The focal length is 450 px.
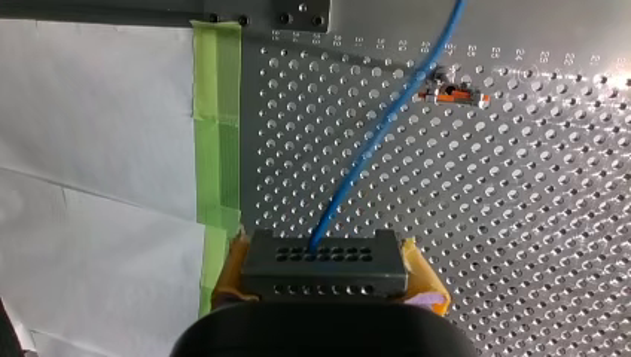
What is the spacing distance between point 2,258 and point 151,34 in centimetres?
39.7

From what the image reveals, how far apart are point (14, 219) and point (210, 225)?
282mm

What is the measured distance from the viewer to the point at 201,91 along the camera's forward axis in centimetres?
46.0

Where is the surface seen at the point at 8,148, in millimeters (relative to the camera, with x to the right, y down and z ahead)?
(-377, -53, 548)

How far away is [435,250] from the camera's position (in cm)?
45.9

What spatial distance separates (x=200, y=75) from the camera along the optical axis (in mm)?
455

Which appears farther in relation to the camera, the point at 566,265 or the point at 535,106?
the point at 566,265

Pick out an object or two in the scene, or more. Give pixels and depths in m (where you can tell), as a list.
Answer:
- connector (325,262)
- orange-tipped clip (454,94): 0.405 m
- table (536,222): 0.428 m

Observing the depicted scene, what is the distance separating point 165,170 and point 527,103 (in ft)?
1.221

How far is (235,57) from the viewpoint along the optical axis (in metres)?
0.441

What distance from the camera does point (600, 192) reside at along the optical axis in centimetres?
40.8

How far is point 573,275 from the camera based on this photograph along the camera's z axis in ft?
1.435

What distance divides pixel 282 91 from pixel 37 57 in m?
0.283

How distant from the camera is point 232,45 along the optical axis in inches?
17.25

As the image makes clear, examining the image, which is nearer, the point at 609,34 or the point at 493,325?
the point at 609,34

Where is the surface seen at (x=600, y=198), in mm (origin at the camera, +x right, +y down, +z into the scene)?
(258, 7, 410)

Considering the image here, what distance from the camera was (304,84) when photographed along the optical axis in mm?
435

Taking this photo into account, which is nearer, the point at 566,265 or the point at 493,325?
the point at 566,265
